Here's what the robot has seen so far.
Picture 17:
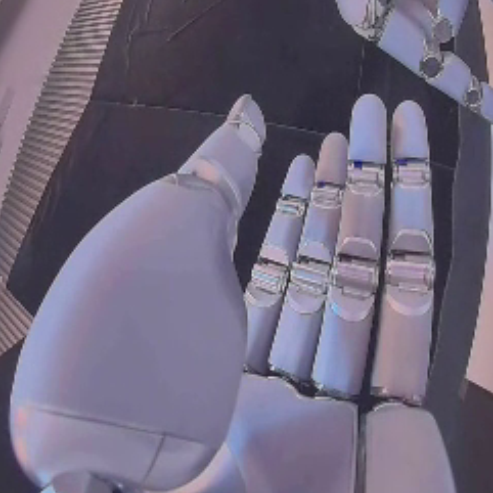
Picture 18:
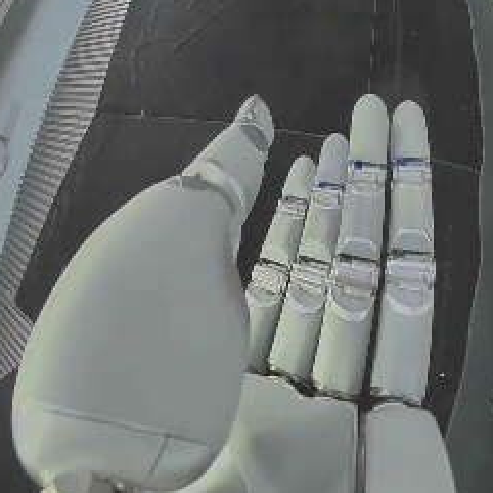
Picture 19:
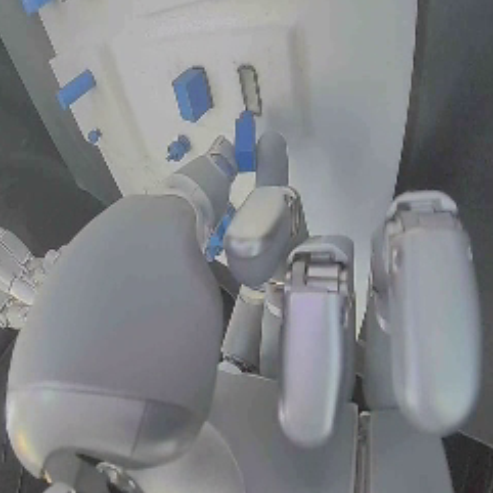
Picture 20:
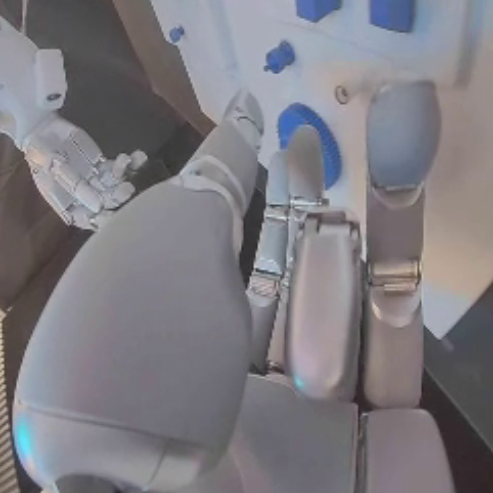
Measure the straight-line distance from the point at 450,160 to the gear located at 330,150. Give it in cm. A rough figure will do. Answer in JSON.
{"result_cm": 8}
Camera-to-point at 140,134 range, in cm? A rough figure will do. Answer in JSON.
{"result_cm": 113}
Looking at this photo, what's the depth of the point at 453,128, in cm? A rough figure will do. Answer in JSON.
{"result_cm": 10}
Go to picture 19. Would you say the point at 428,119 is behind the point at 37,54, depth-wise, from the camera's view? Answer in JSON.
{"result": false}
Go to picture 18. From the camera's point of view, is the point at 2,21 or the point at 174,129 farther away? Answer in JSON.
{"result": "point at 2,21"}
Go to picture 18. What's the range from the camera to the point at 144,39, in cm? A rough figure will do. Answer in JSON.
{"result_cm": 99}
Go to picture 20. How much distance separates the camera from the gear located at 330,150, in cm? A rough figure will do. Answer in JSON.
{"result_cm": 18}
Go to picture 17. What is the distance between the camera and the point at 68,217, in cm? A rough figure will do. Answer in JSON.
{"result_cm": 90}
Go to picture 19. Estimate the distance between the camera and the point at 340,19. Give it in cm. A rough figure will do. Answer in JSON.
{"result_cm": 9}
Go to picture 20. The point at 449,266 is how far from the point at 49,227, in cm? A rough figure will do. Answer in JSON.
{"result_cm": 144}
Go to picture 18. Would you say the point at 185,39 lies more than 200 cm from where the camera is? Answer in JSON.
{"result": false}
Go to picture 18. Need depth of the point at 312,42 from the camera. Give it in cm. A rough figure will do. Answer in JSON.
{"result_cm": 75}
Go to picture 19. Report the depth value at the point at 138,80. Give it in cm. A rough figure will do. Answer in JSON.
{"result_cm": 20}
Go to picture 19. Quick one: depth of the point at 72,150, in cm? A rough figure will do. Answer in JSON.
{"result_cm": 50}
